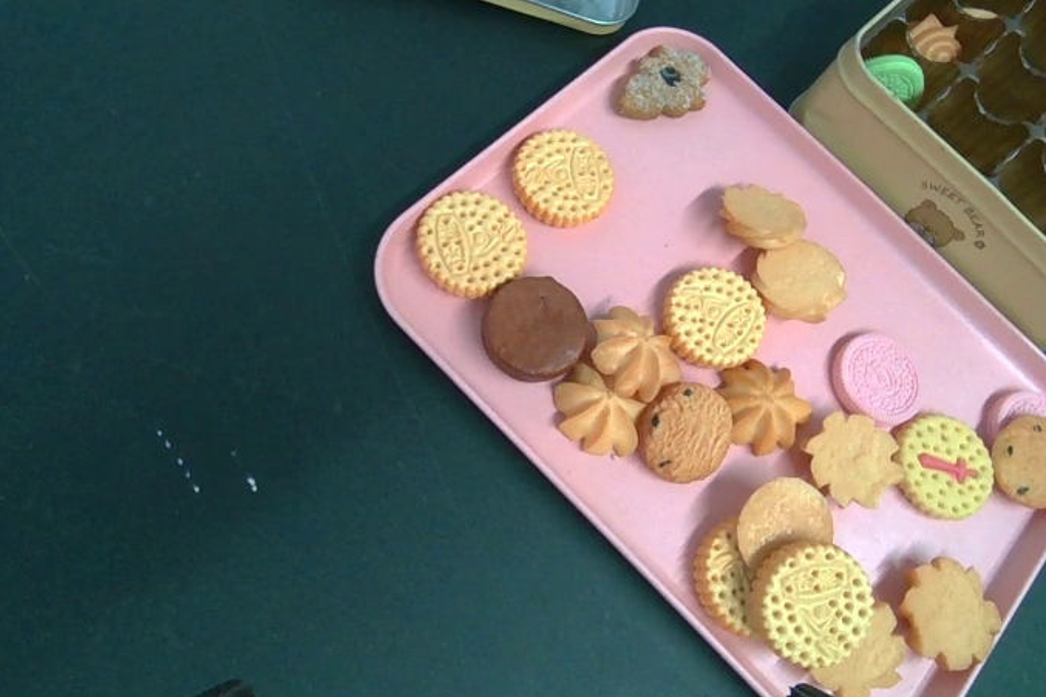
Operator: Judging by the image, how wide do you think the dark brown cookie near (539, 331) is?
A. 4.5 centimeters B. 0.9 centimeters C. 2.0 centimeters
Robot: A
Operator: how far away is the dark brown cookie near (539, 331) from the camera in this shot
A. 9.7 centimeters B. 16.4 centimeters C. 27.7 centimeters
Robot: C
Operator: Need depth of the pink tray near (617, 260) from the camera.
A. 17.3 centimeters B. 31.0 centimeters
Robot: B
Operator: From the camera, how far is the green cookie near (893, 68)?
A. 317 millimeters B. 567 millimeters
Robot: A
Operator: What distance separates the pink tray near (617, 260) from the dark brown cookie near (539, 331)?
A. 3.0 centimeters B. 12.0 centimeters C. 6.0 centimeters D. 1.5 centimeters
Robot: C
